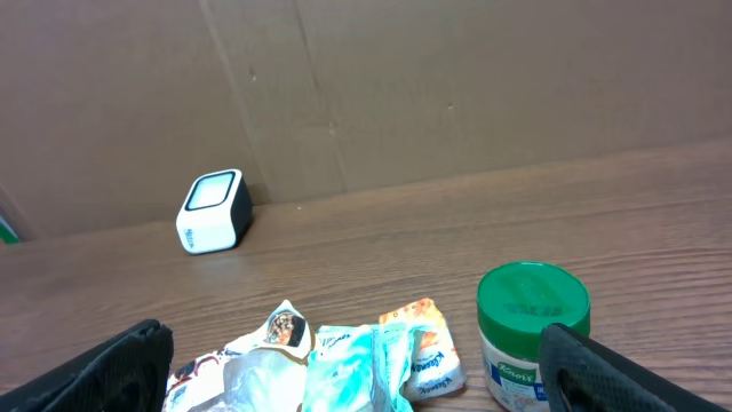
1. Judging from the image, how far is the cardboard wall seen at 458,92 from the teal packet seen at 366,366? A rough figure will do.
453 millimetres
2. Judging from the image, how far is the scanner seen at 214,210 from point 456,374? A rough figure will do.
424 millimetres
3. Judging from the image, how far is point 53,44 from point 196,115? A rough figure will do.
266 millimetres
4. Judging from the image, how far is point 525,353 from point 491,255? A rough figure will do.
203 millimetres
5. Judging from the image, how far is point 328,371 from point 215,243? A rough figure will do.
386 millimetres
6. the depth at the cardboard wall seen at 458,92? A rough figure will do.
560 millimetres
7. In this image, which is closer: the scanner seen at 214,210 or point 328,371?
point 328,371
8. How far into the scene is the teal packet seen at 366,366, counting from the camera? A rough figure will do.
224 millimetres
